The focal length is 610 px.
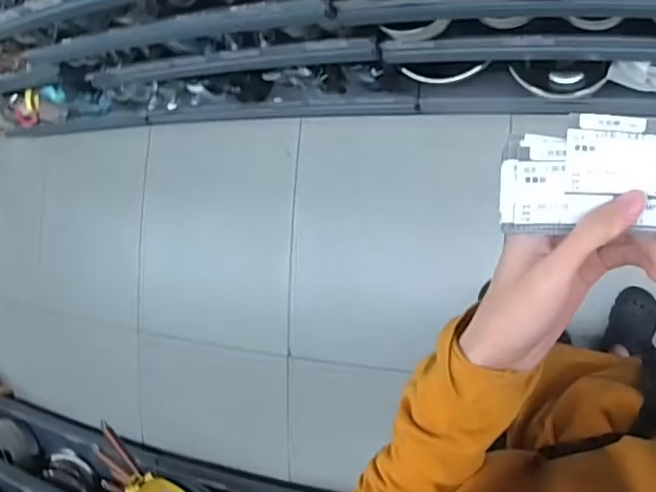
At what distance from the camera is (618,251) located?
30.2cm

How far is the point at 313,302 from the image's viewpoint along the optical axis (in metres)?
1.695

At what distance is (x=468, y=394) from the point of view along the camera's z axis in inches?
12.61

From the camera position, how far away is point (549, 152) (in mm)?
270

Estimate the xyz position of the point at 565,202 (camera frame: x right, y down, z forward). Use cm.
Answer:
(11.4, -2.1, 27.5)

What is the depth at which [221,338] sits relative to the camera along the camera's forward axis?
1.867 meters

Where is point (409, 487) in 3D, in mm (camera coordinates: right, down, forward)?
(46, 158, 373)

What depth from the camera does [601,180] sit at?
10.56 inches

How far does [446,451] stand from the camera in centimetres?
34.9

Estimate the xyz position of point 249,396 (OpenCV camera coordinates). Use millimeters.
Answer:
(-248, 442, 1771)

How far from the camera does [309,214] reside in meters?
1.716

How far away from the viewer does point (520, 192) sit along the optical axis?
0.278m
